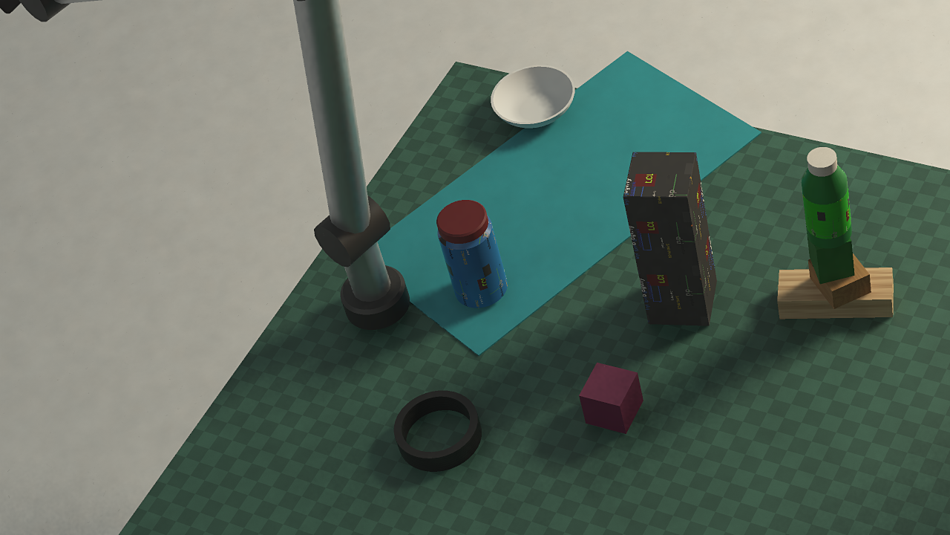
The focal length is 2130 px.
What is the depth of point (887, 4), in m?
3.580
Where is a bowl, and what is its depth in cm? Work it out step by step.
Pixel: (533, 96)
Edges: (497, 114), (571, 77)
Apparent size = sqrt((571 - 497)^2 + (114 - 77)^2) = 83 px
True size: about 10.2 cm
Depth = focal length * true size / apparent size = 2130 * 10.2 / 83 = 261.8 cm
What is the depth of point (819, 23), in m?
3.582
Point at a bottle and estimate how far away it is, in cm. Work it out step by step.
Pixel: (826, 200)
Edges: (803, 200), (848, 195)
Apparent size = sqrt((848 - 803)^2 + (200 - 195)^2) = 45 px
True size: about 4.7 cm
Depth = focal length * true size / apparent size = 2130 * 4.7 / 45 = 222.5 cm
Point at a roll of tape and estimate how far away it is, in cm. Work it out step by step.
Pixel: (447, 455)
Edges: (397, 443), (478, 418)
Apparent size = sqrt((478 - 397)^2 + (443 - 418)^2) = 85 px
True size: about 9.1 cm
Depth = focal length * true size / apparent size = 2130 * 9.1 / 85 = 228.0 cm
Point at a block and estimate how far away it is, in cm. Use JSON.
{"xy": [815, 305], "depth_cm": 232.7}
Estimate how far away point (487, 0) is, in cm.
378.7
